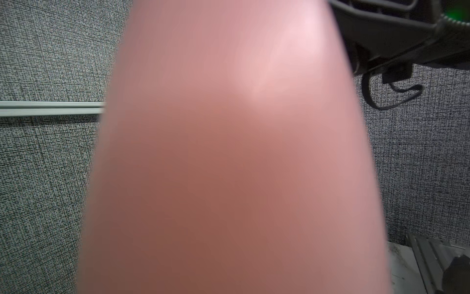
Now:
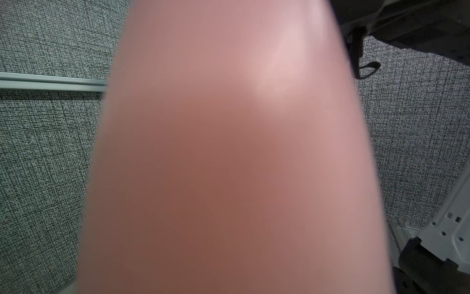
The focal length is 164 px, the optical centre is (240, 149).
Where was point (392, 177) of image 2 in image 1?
[428, 188]
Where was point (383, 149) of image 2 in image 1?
[416, 158]
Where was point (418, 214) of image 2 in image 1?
[465, 231]
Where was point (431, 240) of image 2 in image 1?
out of view
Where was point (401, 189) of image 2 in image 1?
[441, 201]
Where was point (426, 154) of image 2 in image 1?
[468, 162]
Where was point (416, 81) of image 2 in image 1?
[449, 84]
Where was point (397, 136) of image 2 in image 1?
[431, 143]
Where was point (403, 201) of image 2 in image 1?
[445, 215]
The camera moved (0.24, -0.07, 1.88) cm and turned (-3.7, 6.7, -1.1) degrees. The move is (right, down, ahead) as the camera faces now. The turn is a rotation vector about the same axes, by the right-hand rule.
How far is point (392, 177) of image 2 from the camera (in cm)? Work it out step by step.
Same point in image 1: (428, 188)
Lens distortion: small
With the camera's turn undone = (428, 188) rotated by (3.7, -6.7, 1.1) degrees = (386, 176)
Parallax in x = 386 − 392 = -6 px, too small to triangulate
Estimated depth ≈ 52.4 cm
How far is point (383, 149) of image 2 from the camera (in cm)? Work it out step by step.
Same point in image 1: (416, 158)
Lens distortion: small
With the camera's turn undone = (416, 158) rotated by (3.7, -6.7, 1.1) degrees = (379, 150)
Parallax in x = 379 − 383 = -4 px, too small to triangulate
Estimated depth ≈ 52.2 cm
